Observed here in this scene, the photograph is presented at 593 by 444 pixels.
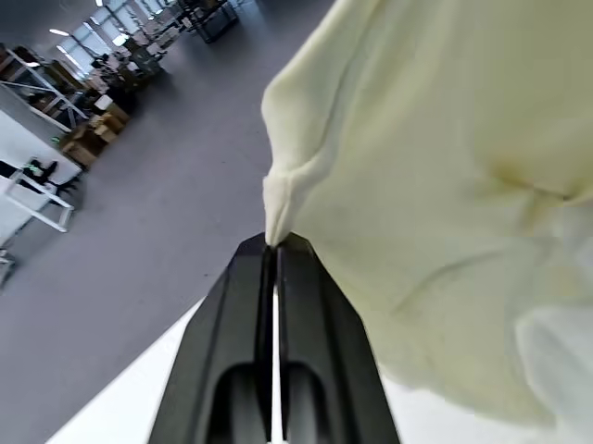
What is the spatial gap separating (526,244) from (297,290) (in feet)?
0.67

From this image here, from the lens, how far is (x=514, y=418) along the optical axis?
0.533 ft

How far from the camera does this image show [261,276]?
69mm

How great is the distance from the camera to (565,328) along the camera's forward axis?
0.555ft

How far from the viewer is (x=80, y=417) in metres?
0.37

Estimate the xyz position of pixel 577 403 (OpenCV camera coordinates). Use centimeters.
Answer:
(16.2, 9.7, 15.7)

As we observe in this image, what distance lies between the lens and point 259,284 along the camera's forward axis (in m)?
0.07

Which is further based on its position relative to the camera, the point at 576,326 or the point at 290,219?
the point at 576,326

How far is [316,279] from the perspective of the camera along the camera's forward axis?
0.219ft

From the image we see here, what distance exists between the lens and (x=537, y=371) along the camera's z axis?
6.49 inches

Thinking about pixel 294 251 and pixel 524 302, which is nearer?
pixel 294 251

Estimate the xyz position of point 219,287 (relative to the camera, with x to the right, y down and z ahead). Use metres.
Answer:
(-0.018, 0.012, 0.067)

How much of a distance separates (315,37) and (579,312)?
8.74 inches

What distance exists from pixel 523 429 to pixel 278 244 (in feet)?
0.64

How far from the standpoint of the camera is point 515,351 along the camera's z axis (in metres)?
0.17

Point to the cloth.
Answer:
(274, 206)
